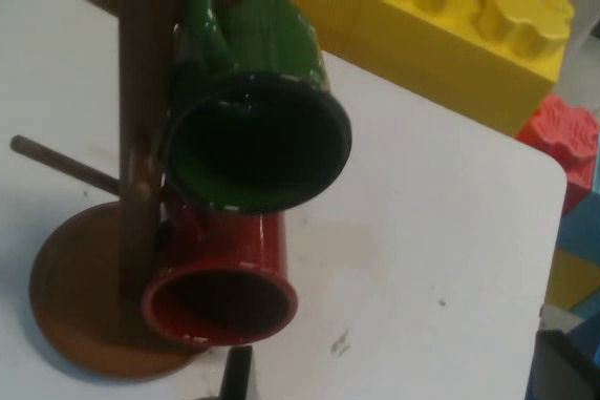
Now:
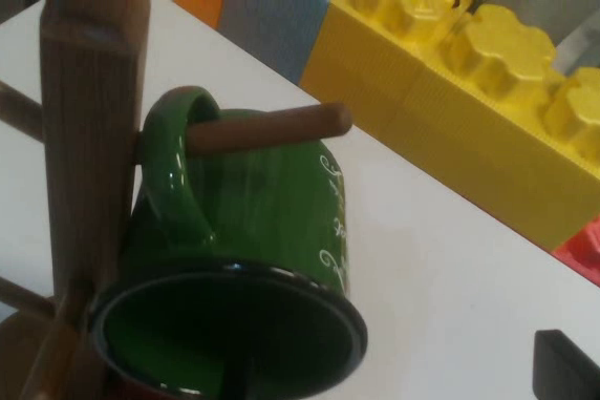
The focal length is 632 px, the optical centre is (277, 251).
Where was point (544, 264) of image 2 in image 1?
[491, 138]
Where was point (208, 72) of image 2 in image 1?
hidden
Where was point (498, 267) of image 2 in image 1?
[452, 145]
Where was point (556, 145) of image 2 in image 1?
[492, 47]
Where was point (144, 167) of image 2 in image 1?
[184, 24]
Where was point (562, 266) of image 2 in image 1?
[506, 138]
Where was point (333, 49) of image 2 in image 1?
out of view
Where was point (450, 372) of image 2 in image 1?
[423, 231]
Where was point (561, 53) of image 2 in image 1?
out of view
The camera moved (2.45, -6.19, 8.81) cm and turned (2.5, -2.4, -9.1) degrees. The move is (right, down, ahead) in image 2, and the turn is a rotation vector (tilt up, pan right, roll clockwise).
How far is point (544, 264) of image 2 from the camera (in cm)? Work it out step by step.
In image 1: (491, 138)
Lens distortion: small
Corrected for the turn = (491, 138) rotated by (-2.5, 2.4, 9.1) degrees = (533, 202)
Parallax in y = 202 − 264 = -62 px
Pixels from centre = 202 − 251 = -49 px
Depth = (focal length × move down − pixels from centre × move ahead) / parallax = (632 × (-6.19) − (-49) × 8.81) / (-62) = (-3912.08 − (-431.69)) / (-62) = -3480.39 / (-62) = 56.1 cm
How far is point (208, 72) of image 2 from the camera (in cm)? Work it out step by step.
In image 1: hidden, so can't triangulate
Estimated depth ≈ 60.1 cm
